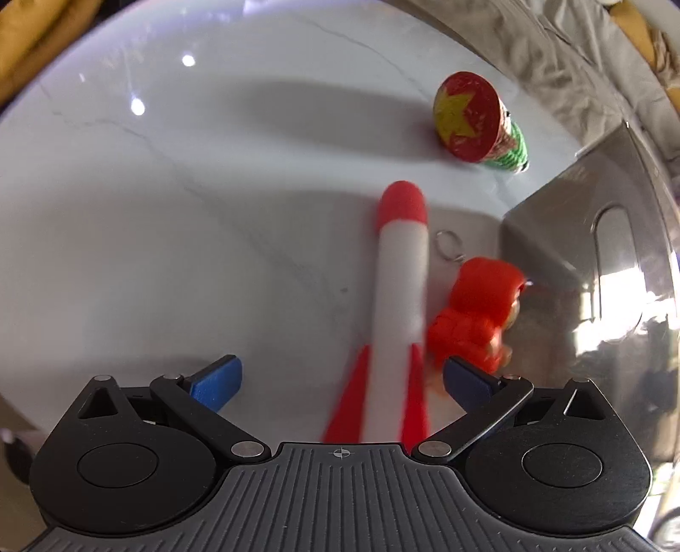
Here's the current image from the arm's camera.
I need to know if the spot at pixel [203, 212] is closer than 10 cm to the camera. No.
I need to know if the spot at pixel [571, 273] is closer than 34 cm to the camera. Yes.
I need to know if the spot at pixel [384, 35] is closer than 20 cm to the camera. No.
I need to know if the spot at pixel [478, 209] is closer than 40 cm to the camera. Yes.
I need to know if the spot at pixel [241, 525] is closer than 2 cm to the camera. No.
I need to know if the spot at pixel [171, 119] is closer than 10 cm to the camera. No.
